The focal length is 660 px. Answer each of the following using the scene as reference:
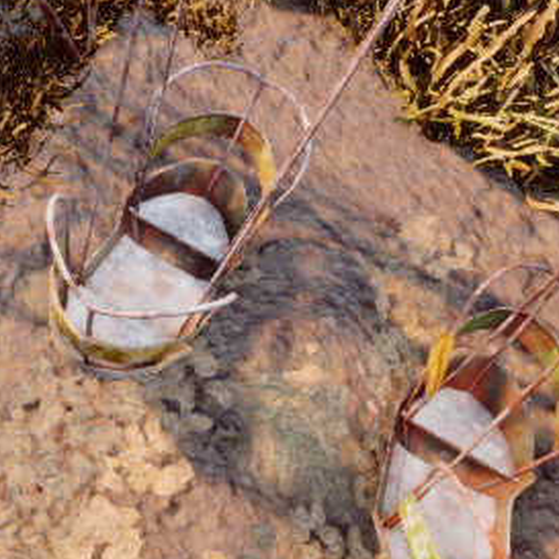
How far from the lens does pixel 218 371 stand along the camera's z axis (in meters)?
5.08

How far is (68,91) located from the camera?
573 centimetres

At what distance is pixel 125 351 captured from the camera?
3520mm

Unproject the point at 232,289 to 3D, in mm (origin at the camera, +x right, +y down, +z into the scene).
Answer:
(-434, 74, 5662)

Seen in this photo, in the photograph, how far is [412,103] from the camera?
730 centimetres

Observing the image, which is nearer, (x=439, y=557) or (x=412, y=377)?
(x=439, y=557)

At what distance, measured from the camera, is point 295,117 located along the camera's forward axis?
6.76m

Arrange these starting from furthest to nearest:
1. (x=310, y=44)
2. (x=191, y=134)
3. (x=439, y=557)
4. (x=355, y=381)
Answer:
(x=310, y=44) → (x=355, y=381) → (x=191, y=134) → (x=439, y=557)

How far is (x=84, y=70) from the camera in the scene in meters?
5.92

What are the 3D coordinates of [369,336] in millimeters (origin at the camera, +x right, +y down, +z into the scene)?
(704, 453, 5697)

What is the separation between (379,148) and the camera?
683cm

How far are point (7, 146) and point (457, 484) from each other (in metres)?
4.00

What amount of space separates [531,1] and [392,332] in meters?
4.64

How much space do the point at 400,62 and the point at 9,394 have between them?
16.7ft

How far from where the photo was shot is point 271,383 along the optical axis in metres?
5.05

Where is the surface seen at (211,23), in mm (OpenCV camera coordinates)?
(-750, -2795, 6888)

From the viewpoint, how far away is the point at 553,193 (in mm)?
7369

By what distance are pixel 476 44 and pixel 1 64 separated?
16.8 ft

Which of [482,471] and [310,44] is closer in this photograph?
[482,471]

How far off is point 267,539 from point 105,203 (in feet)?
9.62

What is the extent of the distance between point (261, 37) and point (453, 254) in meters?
3.13

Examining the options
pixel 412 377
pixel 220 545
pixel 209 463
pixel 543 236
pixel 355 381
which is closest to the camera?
pixel 220 545

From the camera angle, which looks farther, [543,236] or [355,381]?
[543,236]
